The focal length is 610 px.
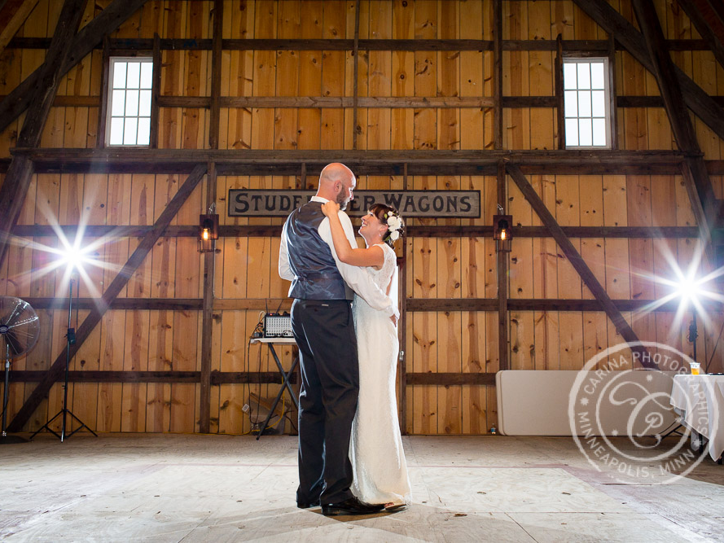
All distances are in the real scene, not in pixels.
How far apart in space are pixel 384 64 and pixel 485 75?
1185mm

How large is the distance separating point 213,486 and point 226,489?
0.44 ft

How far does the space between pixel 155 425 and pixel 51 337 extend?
1513mm

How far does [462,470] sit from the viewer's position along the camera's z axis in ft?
14.2

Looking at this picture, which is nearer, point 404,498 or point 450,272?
point 404,498

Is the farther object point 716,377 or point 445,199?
point 445,199

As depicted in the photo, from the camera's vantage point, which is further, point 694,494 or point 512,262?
point 512,262

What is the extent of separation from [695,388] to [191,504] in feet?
12.5

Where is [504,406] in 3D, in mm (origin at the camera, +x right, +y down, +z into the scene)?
(1519, 1440, 6485)

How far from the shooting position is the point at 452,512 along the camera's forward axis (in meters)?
3.03

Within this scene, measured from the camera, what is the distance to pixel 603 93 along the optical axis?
23.6ft

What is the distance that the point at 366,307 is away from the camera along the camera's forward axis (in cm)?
316

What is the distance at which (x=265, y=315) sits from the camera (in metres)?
6.31

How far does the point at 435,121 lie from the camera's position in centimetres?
708

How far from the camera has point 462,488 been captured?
366 centimetres

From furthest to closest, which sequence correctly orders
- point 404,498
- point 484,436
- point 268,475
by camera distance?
point 484,436, point 268,475, point 404,498

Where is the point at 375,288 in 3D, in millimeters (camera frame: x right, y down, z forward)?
(70, 86, 3070)

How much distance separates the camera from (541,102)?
7.06 meters

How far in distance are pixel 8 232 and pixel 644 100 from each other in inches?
289

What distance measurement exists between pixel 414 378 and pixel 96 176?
429 centimetres

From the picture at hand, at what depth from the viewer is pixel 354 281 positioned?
302 cm

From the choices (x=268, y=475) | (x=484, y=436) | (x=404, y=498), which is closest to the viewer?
(x=404, y=498)

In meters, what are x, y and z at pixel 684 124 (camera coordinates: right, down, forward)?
(3.61, -1.65, 6.79)
